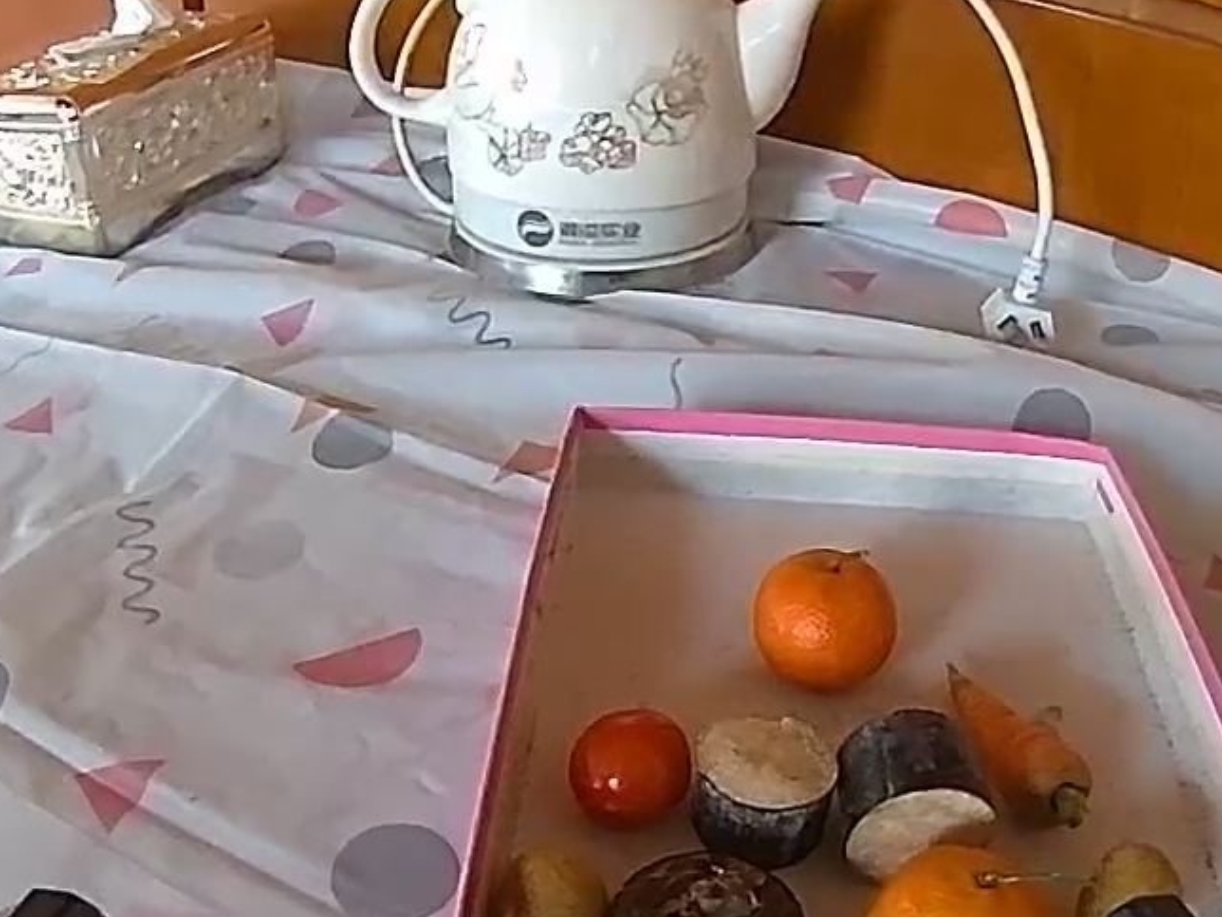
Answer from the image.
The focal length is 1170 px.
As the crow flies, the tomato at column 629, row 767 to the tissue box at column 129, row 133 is 0.49 m.
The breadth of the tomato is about 0.03 m.
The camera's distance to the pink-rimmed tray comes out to 0.39 m.
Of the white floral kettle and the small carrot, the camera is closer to the small carrot.
